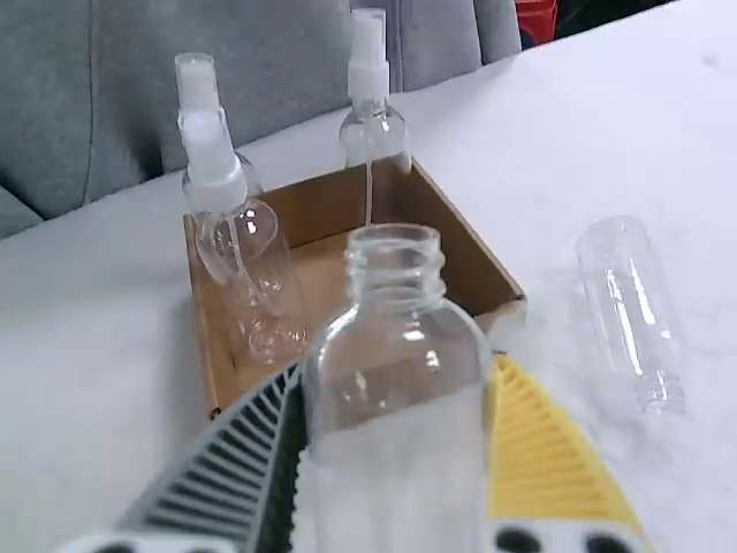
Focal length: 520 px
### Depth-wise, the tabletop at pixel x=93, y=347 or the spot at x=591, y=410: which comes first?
The spot at x=591, y=410 sits closer.

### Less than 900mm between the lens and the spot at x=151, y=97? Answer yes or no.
Yes.

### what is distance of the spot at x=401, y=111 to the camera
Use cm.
Looks like 50.4cm.

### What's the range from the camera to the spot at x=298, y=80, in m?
Close to 0.465m.

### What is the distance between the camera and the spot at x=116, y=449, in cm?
About 28.0cm.

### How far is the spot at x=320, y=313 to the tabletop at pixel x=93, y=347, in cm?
They're about 14.9cm apart.

